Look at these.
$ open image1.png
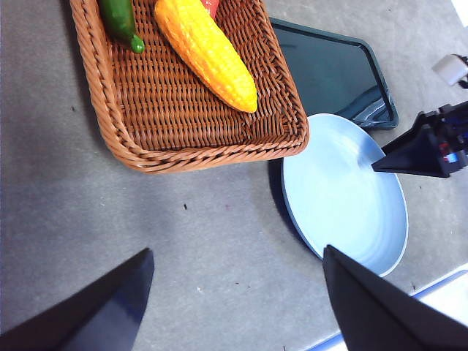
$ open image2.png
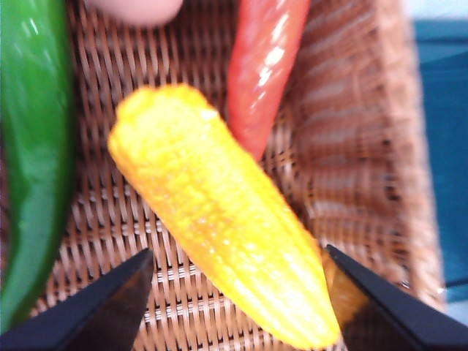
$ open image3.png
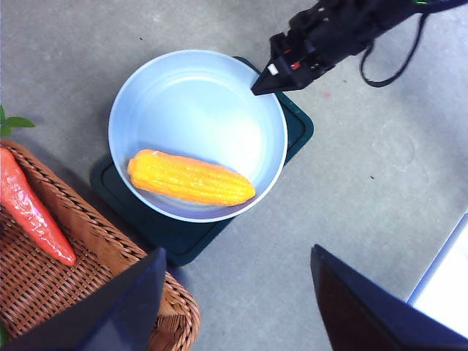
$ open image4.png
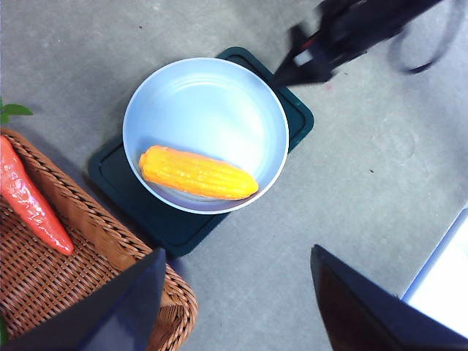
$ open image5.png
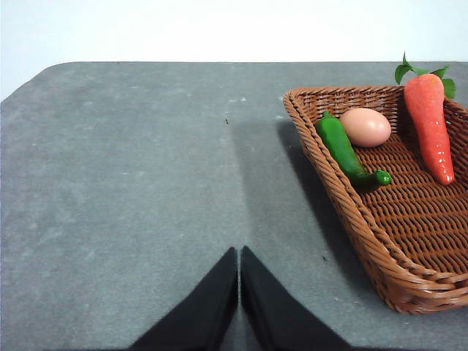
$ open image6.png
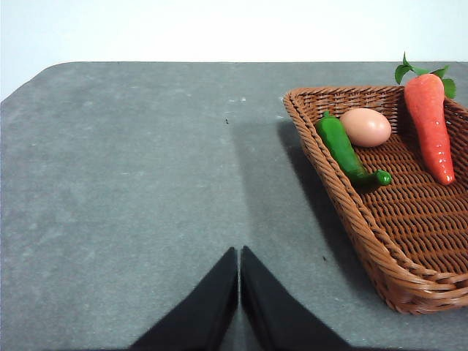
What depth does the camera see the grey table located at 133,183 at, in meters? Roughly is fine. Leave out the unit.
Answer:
0.34
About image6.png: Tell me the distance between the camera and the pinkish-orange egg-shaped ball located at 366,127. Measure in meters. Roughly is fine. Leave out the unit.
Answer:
0.37
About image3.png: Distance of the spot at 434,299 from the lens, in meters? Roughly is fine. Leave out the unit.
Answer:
0.43
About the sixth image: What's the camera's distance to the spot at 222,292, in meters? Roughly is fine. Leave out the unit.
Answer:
0.09
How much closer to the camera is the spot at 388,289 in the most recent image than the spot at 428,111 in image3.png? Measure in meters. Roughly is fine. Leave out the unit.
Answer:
0.30
